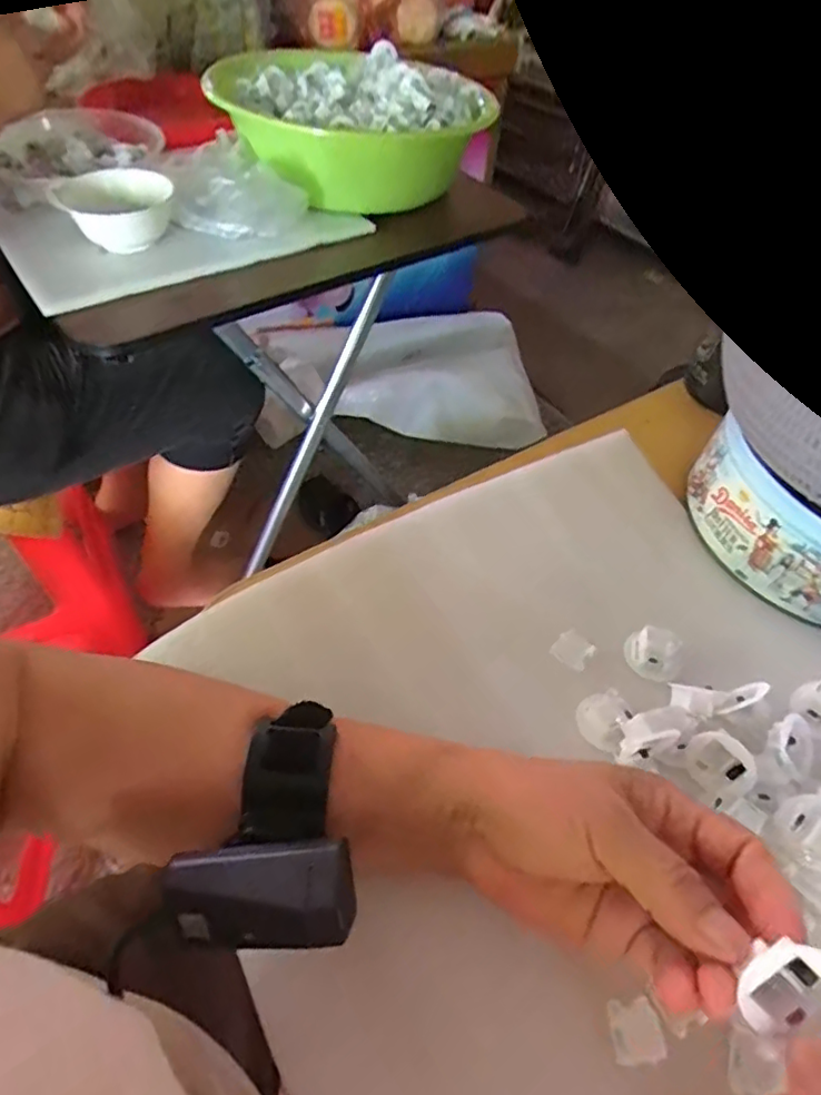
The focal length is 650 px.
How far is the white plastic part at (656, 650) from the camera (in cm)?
36.8
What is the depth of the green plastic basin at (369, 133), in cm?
81.5
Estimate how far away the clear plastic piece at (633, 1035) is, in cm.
26.1
